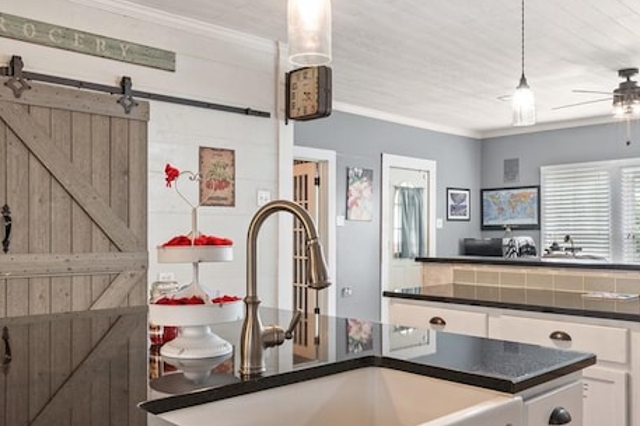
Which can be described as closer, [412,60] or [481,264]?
[481,264]

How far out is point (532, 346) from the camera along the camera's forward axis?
5.07ft

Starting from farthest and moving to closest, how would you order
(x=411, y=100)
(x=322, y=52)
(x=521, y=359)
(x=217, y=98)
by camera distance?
(x=411, y=100), (x=217, y=98), (x=322, y=52), (x=521, y=359)

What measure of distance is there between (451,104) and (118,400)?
5.54 metres

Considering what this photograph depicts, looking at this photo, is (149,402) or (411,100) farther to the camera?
(411,100)

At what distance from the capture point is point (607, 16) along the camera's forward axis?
3640 millimetres

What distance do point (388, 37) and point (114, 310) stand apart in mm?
2675

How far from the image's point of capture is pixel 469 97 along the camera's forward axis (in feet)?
19.1

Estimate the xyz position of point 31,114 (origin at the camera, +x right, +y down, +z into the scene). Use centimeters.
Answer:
(-147, -50, 317)

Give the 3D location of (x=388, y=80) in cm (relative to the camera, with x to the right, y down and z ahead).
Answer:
(57, -110, 519)

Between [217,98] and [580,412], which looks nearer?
[580,412]

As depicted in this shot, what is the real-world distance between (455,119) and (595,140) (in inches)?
61.5

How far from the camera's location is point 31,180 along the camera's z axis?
3158 millimetres

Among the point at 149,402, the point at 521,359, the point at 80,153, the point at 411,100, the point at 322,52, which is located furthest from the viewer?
the point at 411,100

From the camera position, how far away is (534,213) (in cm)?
729

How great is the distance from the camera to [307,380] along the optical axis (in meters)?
1.29

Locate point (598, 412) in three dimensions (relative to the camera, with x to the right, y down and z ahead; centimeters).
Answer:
(112, 80, 242)

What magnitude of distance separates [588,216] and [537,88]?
6.88ft

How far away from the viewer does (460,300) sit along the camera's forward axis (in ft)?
9.44

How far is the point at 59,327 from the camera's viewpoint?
1.81 metres

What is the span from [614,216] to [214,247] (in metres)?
6.43

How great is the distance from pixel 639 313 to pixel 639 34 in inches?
92.8

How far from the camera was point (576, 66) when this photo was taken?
4.74 meters
